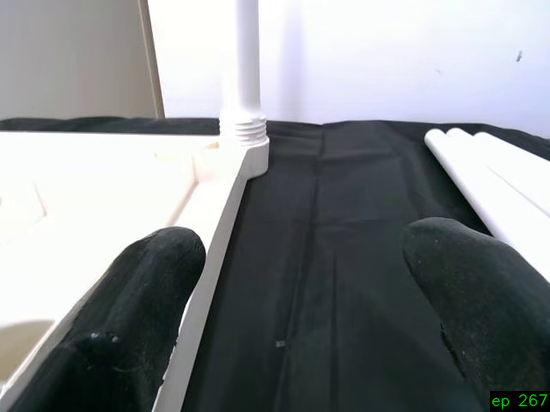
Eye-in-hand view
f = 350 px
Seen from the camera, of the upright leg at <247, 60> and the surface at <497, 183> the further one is the upright leg at <247, 60>.
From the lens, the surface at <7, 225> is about 10.5 inches away.
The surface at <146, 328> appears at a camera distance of 2.6 inches.
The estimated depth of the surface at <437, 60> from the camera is 19.6 inches.
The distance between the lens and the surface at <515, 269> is 2.6 inches.
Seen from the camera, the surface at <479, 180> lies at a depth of 11.7 inches.
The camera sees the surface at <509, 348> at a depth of 2.4 inches.
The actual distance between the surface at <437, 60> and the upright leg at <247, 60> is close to 11.8 inches.
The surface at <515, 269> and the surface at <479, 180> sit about 10.4 inches from each other.
